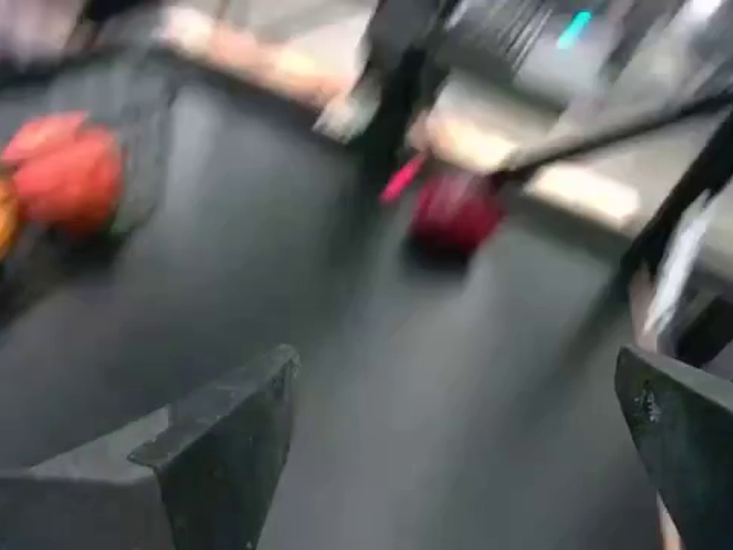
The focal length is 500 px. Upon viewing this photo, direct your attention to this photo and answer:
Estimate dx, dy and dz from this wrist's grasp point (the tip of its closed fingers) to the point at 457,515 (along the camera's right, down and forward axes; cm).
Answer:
(3.7, 13.3, 20.0)

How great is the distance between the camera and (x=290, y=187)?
1.798 feet

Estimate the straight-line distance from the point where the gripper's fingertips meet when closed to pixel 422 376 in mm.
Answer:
288

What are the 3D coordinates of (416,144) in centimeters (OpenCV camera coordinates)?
(6.9, -17.9, 67.6)

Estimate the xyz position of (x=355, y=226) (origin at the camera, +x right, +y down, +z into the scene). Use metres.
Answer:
(-0.010, -0.050, 0.519)

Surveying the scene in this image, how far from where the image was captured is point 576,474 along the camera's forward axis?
13.70 inches

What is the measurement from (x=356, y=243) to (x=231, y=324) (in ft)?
0.526

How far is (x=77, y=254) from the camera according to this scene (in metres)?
0.410

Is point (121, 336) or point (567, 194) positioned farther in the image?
point (567, 194)

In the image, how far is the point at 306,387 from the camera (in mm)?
360

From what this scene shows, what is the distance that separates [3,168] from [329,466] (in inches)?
12.51

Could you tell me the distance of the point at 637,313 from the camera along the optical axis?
1.693 feet

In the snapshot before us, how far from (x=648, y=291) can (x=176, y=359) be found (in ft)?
1.655

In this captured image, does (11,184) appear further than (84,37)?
No

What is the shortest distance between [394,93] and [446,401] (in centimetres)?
36.8

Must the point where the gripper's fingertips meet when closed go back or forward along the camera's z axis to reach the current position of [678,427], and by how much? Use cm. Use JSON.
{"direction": "back", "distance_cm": 2.8}

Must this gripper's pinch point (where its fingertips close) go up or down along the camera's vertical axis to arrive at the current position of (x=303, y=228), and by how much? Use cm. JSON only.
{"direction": "up", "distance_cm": 6.6}

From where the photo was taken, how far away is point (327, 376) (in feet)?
1.216

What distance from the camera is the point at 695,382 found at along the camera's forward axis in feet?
0.257

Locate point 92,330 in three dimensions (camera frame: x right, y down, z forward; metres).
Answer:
(-0.188, 0.039, 0.360)

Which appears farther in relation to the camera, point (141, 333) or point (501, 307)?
point (501, 307)

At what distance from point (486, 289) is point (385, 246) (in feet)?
0.364

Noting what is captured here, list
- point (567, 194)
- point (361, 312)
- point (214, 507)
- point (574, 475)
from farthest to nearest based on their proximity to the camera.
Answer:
point (567, 194)
point (361, 312)
point (574, 475)
point (214, 507)

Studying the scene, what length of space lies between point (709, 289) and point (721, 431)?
0.719 metres

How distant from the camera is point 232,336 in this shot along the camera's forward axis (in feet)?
1.247

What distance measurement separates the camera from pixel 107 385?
13.00 inches

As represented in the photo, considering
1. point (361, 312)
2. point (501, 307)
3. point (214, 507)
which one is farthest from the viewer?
point (501, 307)
